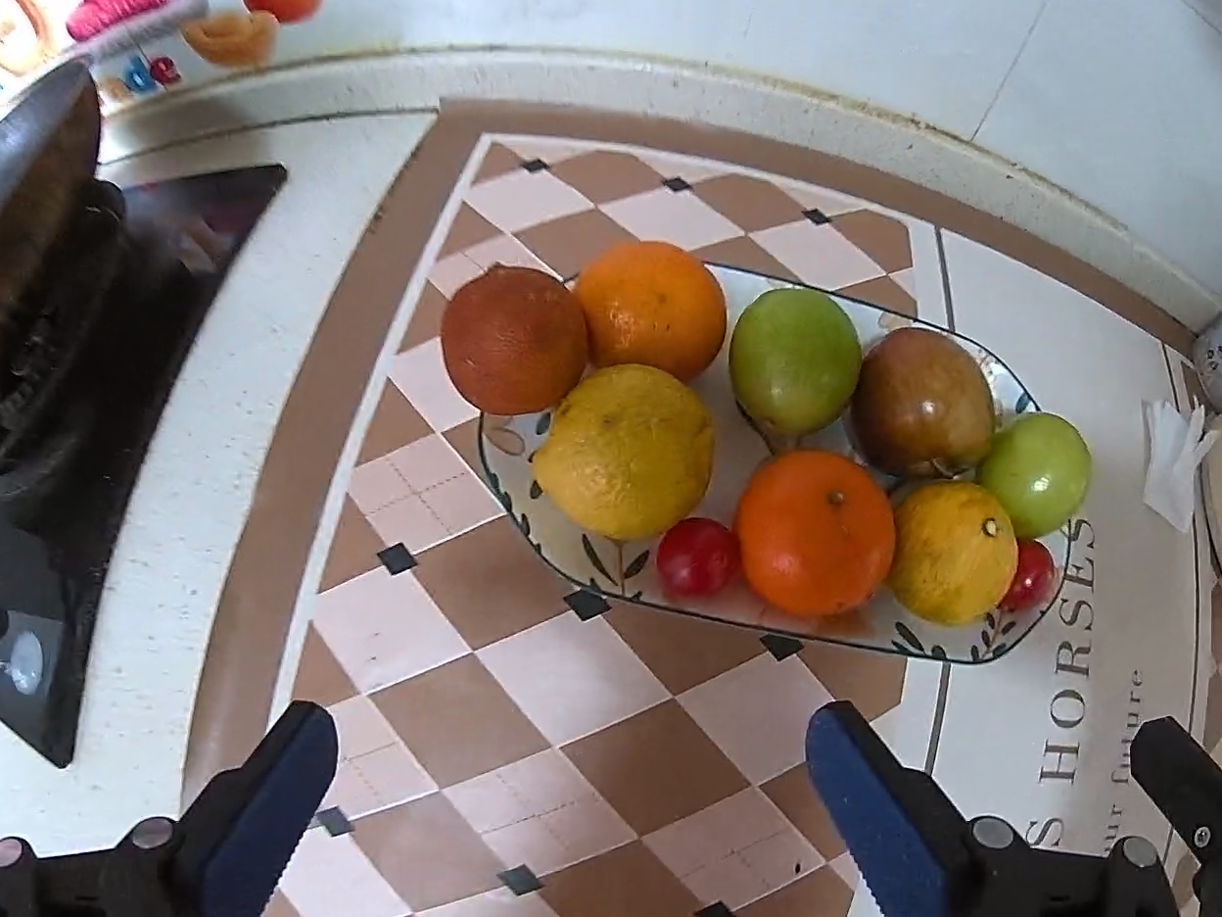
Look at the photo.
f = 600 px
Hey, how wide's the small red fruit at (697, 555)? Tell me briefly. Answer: 0.030 m or so.
